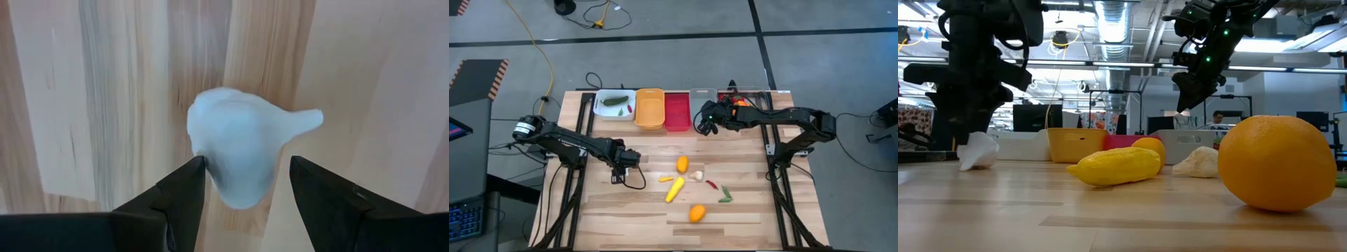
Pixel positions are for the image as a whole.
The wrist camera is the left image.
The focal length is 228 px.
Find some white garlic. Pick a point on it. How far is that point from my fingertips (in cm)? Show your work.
Where the fingertips would meet: pixel (247, 167), depth ≈ 11.0 cm
White garlic: pixel (241, 154), depth ≈ 10.9 cm
Ahead = object depth - fingertip depth = 10.9 - 11.0 = -0.1 cm
Right of the fingertips ≈ -0.3 cm
Down from the fingertips ≈ -0.7 cm
Straight-line distance = sqrt(ahead^2 + right^2 + down^2) = sqrt((-0.1)^2 + (-0.3)^2 + (-0.7)^2) = 0.8 cm
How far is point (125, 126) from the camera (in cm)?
15.3
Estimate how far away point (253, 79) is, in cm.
13.6
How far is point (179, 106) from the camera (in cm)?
14.5
